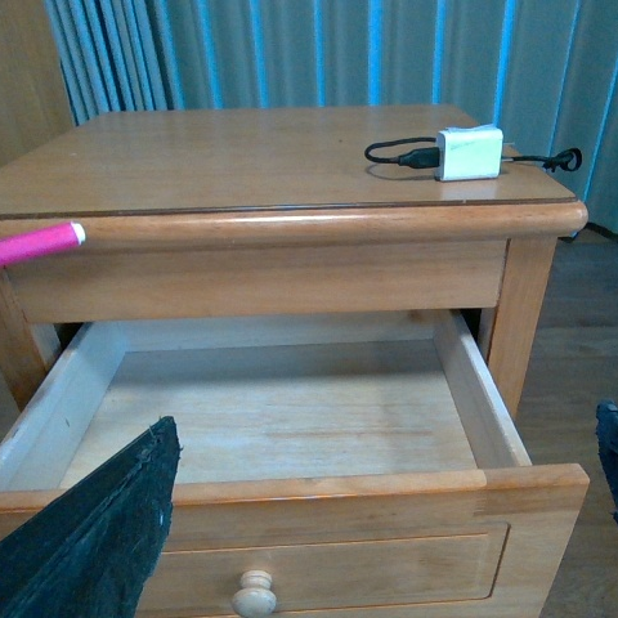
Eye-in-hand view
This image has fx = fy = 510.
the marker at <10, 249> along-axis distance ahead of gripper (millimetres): 179
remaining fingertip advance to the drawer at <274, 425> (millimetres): 271
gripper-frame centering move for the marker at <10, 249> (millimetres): left by 185; down by 37
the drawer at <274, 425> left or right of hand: left
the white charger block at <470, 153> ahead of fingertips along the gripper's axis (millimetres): 337
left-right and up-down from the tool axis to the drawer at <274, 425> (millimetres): left by 65; down by 244
